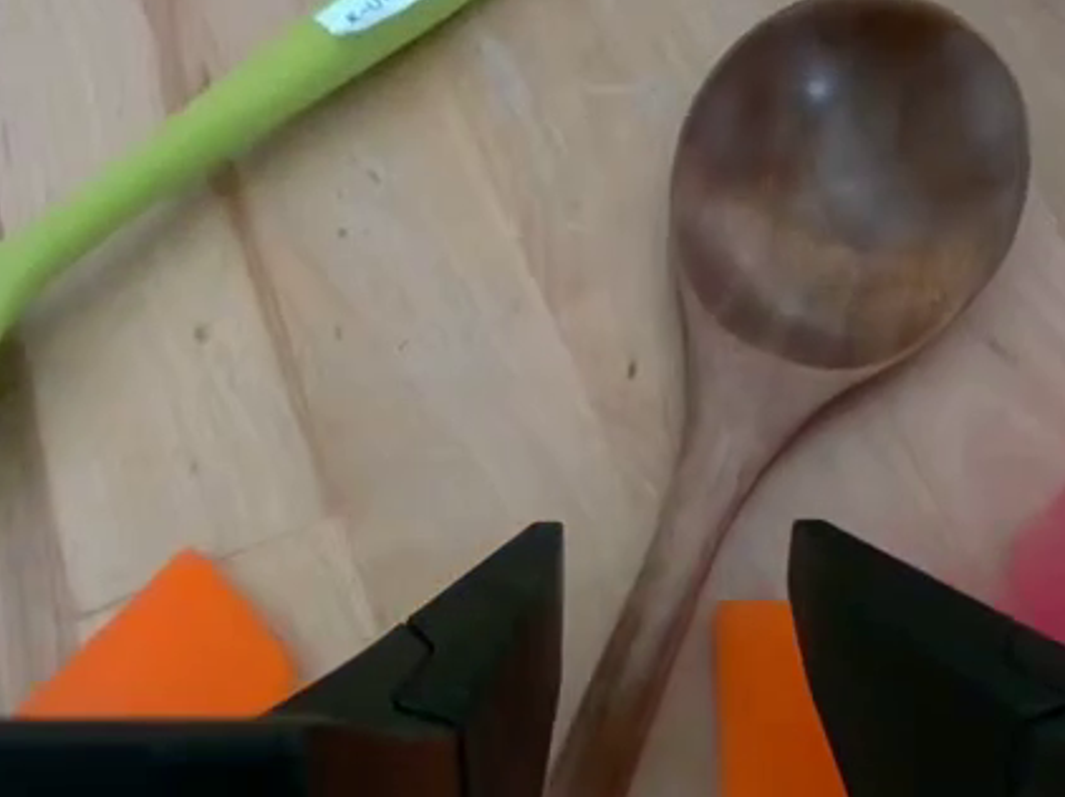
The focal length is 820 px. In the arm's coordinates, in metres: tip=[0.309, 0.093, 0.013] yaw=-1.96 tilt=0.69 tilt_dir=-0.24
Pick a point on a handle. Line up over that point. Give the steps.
Handle: pixel (664, 561)
Where the gripper would land: (678, 576)
Error right in the image: about -0.002 m
Error up in the image: about 0.002 m
Image right, in the arm's axes = (cos(yaw), sin(yaw)) = (cos(-1.96), sin(-1.96)) = (-0.379, -0.925)
Image up, in the arm's axes = (-sin(yaw), cos(yaw)) = (0.925, -0.379)
Move = error right * image right + error up * image up = -0.002 * (-0.379, -0.925) + 0.002 * (0.925, -0.379) = (0.003, 0.001) m
Target = tip + move = (0.309, 0.093) + (0.003, 0.001) = (0.312, 0.094) m
Length of the move = sqrt(0.003^2 + 0.001^2) = 0.003 m
Lined up before moving (within 0.02 m)? 0.003 < 0.02, so yes
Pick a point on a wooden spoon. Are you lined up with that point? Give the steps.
Wooden spoon: pixel (844, 182)
Where the gripper would land: (678, 576)
Error right in the image: about 0.030 m
Error up in the image: about 0.064 m
Image right, in the arm's axes = (cos(yaw), sin(yaw)) = (cos(-1.96), sin(-1.96)) = (-0.379, -0.925)
Image up, in the arm's axes = (-sin(yaw), cos(yaw)) = (0.925, -0.379)
Move = error right * image right + error up * image up = 0.030 * (-0.379, -0.925) + 0.064 * (0.925, -0.379) = (0.048, -0.052) m
Target = tip + move = (0.309, 0.093) + (0.048, -0.052) = (0.357, 0.041) m
Length of the move = sqrt(0.048^2 + (-0.052)^2) = 0.071 m
Lined up (within 0.02 m)? 0.071 >= 0.02, so no
